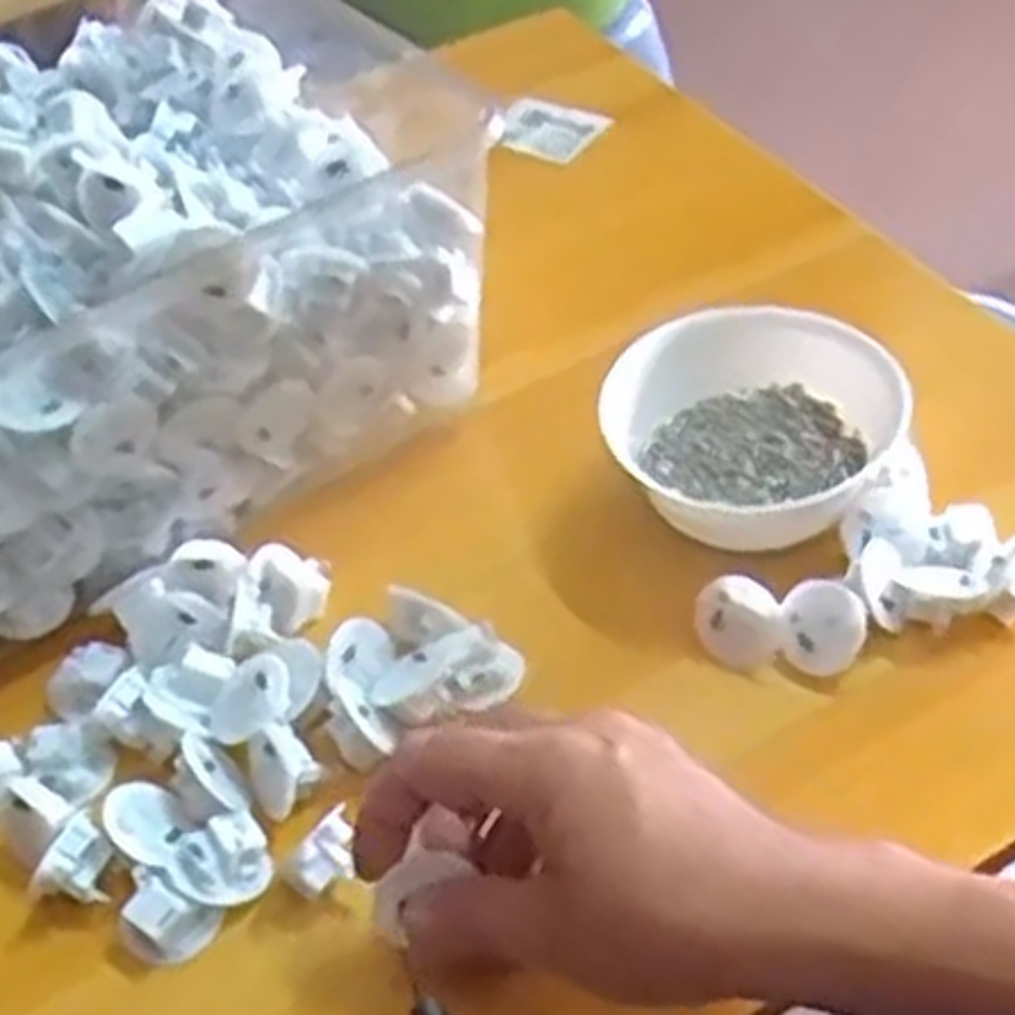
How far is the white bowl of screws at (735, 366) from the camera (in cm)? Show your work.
Endpoints: (596, 412), (914, 412)
Real span ≈ 12.8 cm
Span in pixels = 914 - 596 = 318 px
Focal length ≈ 1580 px
Depth = focal length · real span / span in pixels = 1580 · 12.8 / 318 = 63.6 cm
